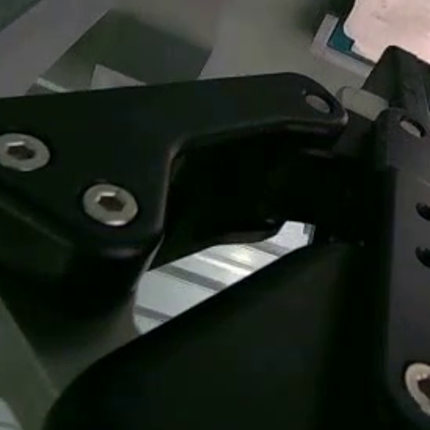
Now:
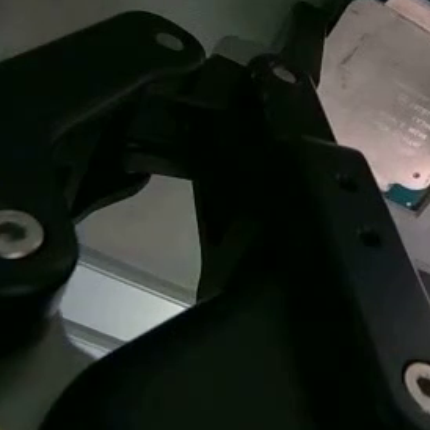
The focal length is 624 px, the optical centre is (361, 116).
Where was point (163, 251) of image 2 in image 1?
hidden
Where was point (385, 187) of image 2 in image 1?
hidden
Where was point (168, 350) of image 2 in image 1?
on the gripper
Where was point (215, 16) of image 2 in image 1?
out of view
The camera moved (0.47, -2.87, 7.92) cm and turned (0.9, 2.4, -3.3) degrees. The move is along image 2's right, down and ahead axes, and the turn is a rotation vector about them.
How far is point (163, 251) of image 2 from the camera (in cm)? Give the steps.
In image 1: hidden, so can't triangulate
Depth ≈ 19.5 cm
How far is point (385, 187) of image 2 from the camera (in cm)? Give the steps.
In image 1: hidden, so can't triangulate
Depth ≈ 16.2 cm
